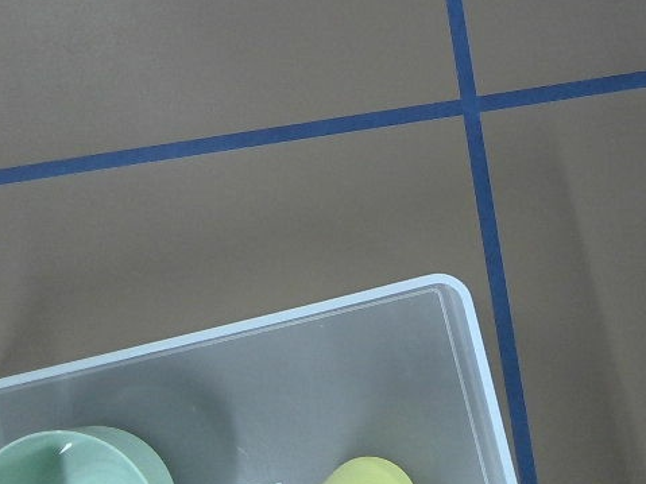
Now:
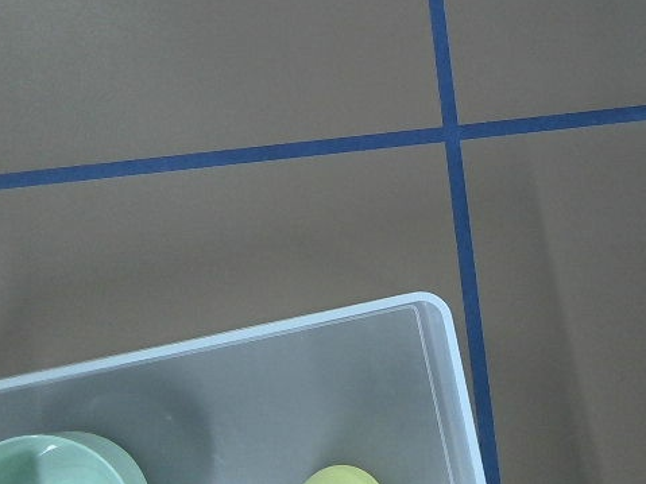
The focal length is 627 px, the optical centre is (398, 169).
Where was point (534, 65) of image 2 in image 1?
[557, 29]
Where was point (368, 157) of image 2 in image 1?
[384, 134]
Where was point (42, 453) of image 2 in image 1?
[63, 450]
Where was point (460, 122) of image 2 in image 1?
[479, 92]
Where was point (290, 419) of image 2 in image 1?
[313, 410]
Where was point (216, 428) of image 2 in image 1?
[238, 419]
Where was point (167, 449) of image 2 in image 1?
[190, 442]
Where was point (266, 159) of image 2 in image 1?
[277, 141]
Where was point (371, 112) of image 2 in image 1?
[385, 87]
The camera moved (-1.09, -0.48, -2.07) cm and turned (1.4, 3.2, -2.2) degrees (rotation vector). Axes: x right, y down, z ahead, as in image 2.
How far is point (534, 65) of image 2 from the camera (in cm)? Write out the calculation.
Match in image 1: (557, 29)
Lens distortion: small
With the camera's turn undone = (557, 29) rotated by (-1.4, -3.2, 2.2) degrees = (524, 52)
Disparity in y = 52 − 65 = -13 px
Pixels from centre = 52 − 169 = -117 px
Depth = (focal length × move down − pixels from centre × move ahead) / disparity = (627 × (-0.48) − (-117) × (-2.07)) / (-13) = (-300.96 − 242.19) / (-13) = -543.15 / (-13) = 41.8 cm
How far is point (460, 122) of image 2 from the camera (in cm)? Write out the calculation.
Match in image 1: (479, 92)
Lens distortion: small
With the camera's turn undone = (479, 92) rotated by (-1.4, -3.2, 2.2) degrees = (446, 110)
Disparity in x = 446 − 460 = -14 px
Pixels from centre = 446 − 398 = 48 px
Depth = (focal length × move right − pixels from centre × move ahead) / disparity = (627 × (-1.09) − 48 × (-2.07)) / (-14) = (-683.43 − (-99.36)) / (-14) = -584.07 / (-14) = 41.7 cm
